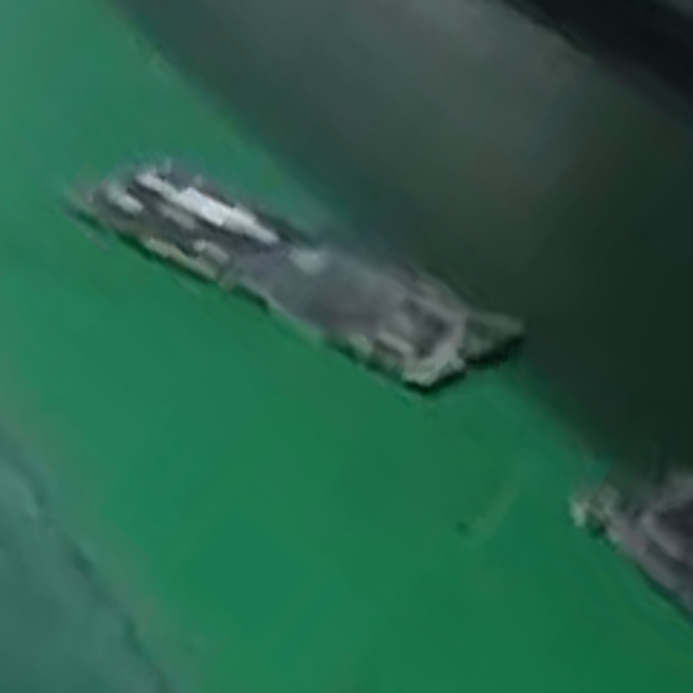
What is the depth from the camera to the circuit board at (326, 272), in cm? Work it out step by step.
Opposite edges: (110, 175), (489, 364)
Real span across the view ≈ 11.5 cm
Apparent span = √((489 - 110)² + (364 - 175)²) = 424 px
Focal length ≈ 2050 px
Depth = focal length × real span / apparent span = 2050 × 11.5 / 424 = 55.6 cm
